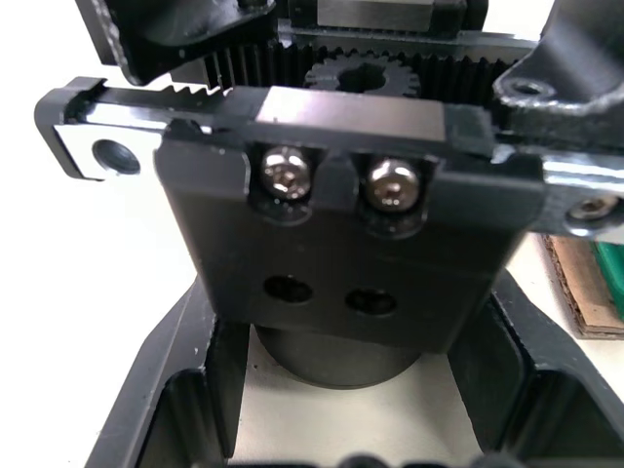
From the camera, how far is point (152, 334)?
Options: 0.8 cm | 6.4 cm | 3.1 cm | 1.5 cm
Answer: 6.4 cm
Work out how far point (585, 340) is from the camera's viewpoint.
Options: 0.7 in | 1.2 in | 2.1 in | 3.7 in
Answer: 3.7 in
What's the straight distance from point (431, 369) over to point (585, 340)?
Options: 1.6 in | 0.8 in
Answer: 1.6 in
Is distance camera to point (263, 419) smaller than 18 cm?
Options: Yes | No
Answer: Yes
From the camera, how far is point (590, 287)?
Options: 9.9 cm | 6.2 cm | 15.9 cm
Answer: 9.9 cm
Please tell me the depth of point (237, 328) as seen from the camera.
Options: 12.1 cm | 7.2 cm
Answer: 7.2 cm
